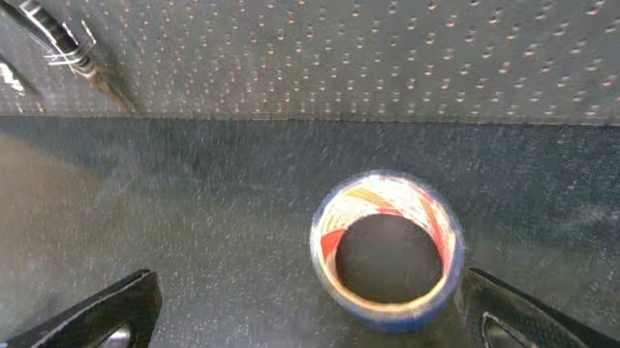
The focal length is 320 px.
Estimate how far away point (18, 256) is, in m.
0.34
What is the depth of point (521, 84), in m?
0.23
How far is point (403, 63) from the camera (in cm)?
24.6
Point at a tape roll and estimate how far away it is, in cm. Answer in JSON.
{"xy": [380, 191], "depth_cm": 22.2}
